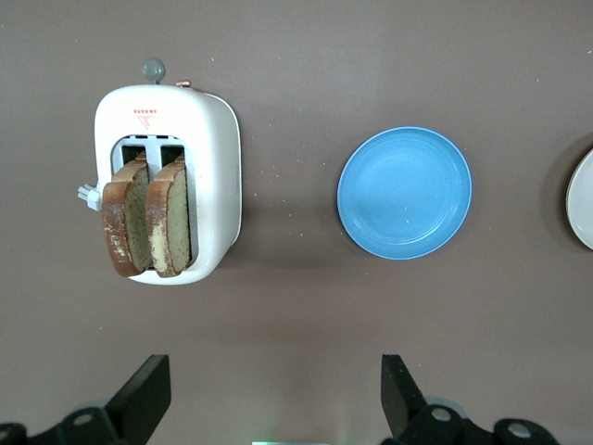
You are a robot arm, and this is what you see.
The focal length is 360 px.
### What's the distance from my viewpoint to the surface at (146, 291)? [metres] Roughly is fine. Digits only.
0.60

### Checking: how far is the surface at (116, 78) from my camera right now? [metres] Roughly is fine. Digits only.
0.51

### how far apart the surface at (146, 291) and the surface at (116, 78)
[metres] Roughly is fine. Digits only.
0.33

